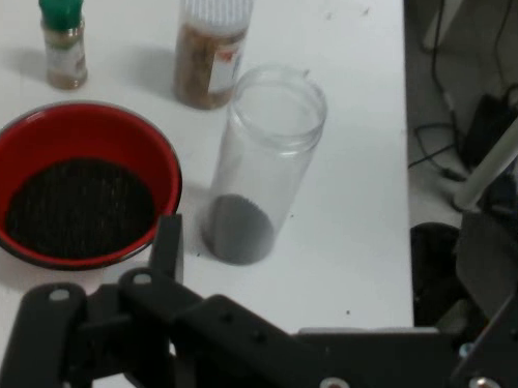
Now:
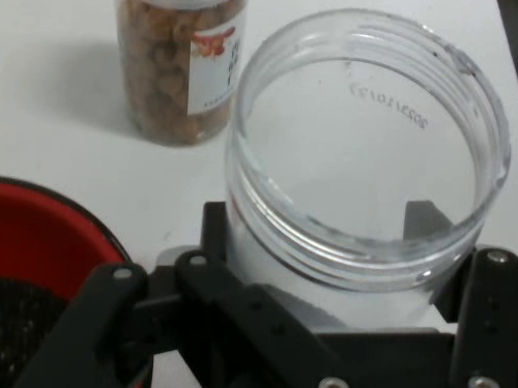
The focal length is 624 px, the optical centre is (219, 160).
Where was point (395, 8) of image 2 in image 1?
[339, 51]
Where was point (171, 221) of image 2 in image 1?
[191, 150]
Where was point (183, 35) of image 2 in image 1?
[211, 49]
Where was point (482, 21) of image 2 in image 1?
[390, 65]
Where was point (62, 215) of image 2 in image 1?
[142, 128]
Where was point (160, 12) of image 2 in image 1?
[200, 37]
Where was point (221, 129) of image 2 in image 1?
[225, 103]
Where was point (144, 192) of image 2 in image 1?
[178, 133]
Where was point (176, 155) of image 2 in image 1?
[197, 116]
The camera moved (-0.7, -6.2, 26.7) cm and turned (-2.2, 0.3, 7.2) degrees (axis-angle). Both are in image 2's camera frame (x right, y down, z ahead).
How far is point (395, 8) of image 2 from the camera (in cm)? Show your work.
In image 1: (339, 51)
Lens distortion: small
Corrected for the turn = (339, 51) rotated by (2.2, -0.3, -7.2) degrees = (320, 12)
Shift in x = 320 - 395 = -75 px
Pixels from centre = 320 - 219 = 101 px
Depth = (focal length * move right - pixels from centre * move ahead) / shift = (624 * (-0.7) - 101 * 26.7) / (-75) = (-436.8 - 2696.7) / (-75) = -3133.5 / (-75) = 41.8 cm
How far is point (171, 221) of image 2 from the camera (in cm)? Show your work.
In image 1: (191, 150)
Lens distortion: small
Corrected for the turn = (191, 150) rotated by (2.2, -0.3, -7.2) degrees = (185, 130)
Shift in y = 130 - 221 = -91 px
Pixels from centre = 130 - 160 = -30 px
Depth = (focal length * move down - pixels from centre * move ahead) / shift = (624 * (-6.2) - (-30) * 26.7) / (-91) = (-3868.8 - (-801)) / (-91) = -3067.8 / (-91) = 33.7 cm
